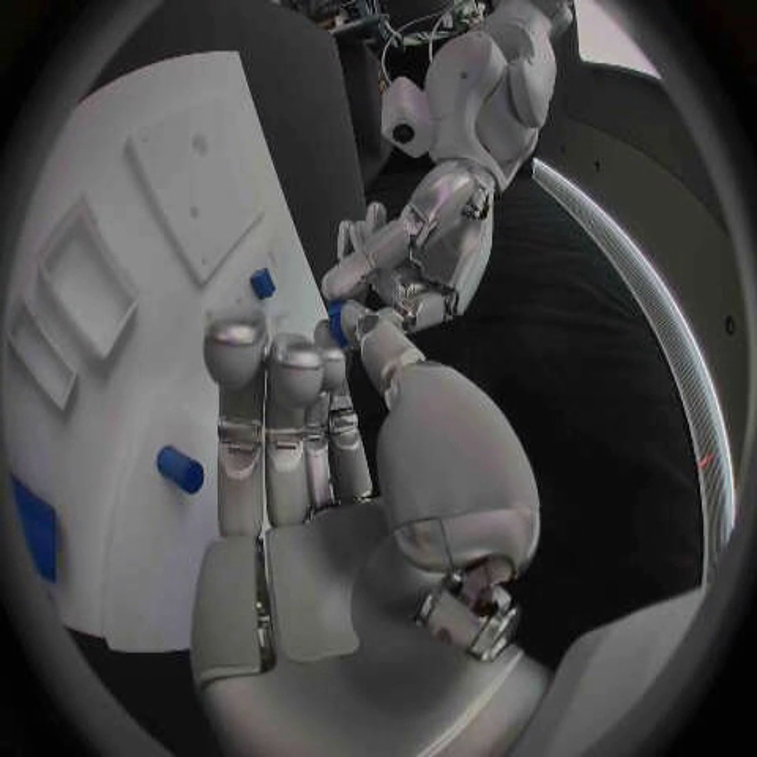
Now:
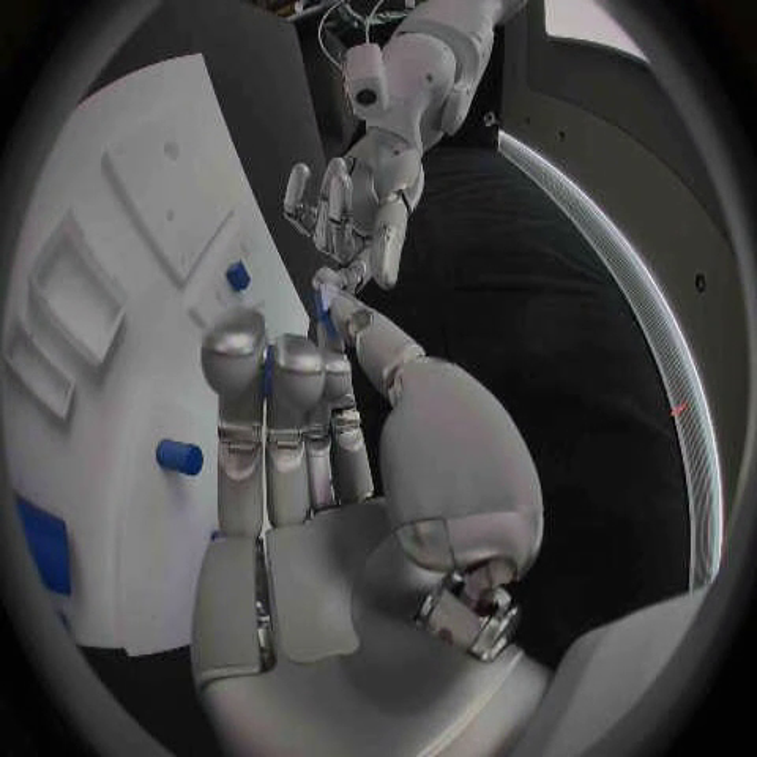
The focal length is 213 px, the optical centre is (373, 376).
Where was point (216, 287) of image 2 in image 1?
[238, 292]
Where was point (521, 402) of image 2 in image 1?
[546, 443]
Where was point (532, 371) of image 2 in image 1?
[559, 410]
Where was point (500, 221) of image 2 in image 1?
[533, 251]
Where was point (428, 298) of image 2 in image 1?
[457, 326]
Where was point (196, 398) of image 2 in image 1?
[207, 406]
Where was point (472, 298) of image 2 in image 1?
[502, 329]
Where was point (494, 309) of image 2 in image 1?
[524, 343]
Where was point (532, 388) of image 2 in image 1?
[558, 429]
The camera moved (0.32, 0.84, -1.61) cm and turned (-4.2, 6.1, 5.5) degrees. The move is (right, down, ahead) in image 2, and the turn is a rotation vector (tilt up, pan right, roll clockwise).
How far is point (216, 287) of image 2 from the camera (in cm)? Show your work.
Match in image 1: (238, 292)
Lens distortion: too large to triangulate
Depth by eye ≈ 16.7 cm
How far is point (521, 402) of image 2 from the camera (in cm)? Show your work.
Match in image 1: (546, 443)
Lens distortion: too large to triangulate
Depth by eye ≈ 64.8 cm
